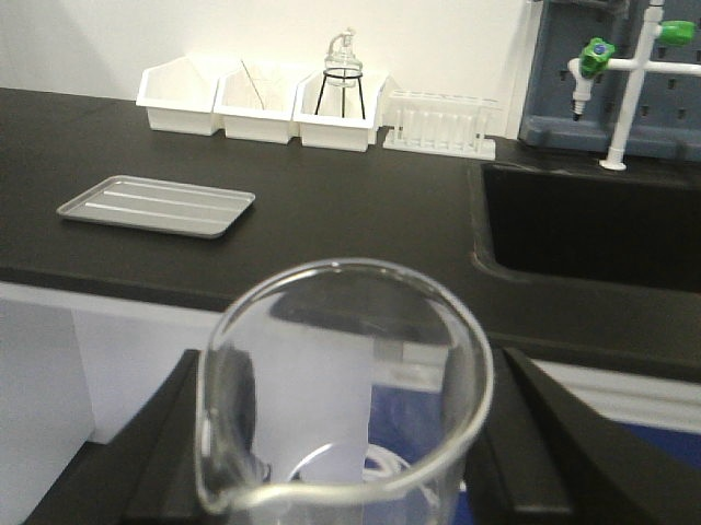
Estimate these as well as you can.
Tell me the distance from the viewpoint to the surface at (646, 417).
I'd say 52.9 centimeters.
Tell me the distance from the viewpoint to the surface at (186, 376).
I'd say 10.7 centimeters.
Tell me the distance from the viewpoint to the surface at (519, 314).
I'd say 54.1 centimeters.
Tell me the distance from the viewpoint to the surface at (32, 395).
I'd say 104.3 centimeters.
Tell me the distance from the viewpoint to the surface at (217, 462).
I'd say 9.0 centimeters.
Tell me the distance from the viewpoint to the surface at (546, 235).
I'd say 104.3 centimeters.
